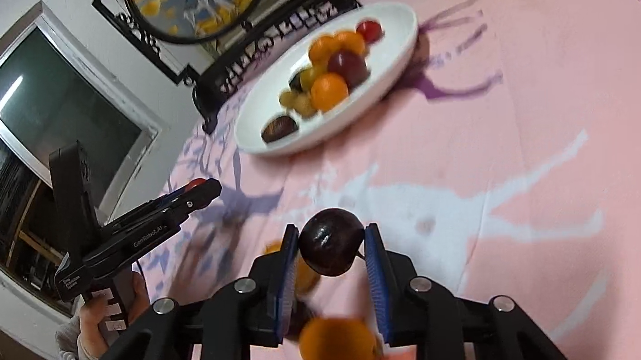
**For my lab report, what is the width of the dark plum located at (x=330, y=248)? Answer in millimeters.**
26

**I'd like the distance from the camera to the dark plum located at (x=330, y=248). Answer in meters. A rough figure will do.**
0.11

